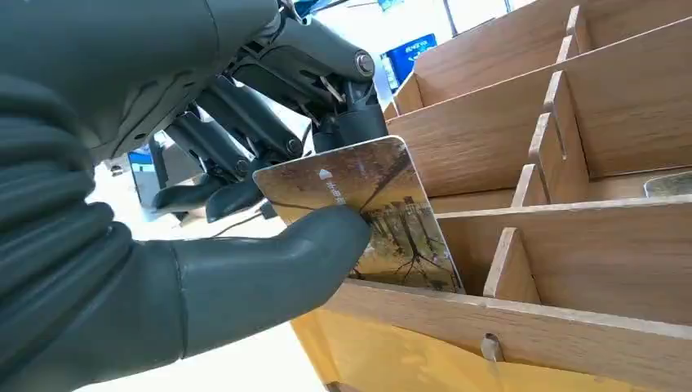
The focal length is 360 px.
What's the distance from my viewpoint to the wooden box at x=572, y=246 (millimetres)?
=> The wooden box at x=572, y=246 sits about 96 mm away.
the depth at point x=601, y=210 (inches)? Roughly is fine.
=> 3 in from the camera.
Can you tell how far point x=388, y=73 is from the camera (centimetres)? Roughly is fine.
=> Its depth is about 38 cm.
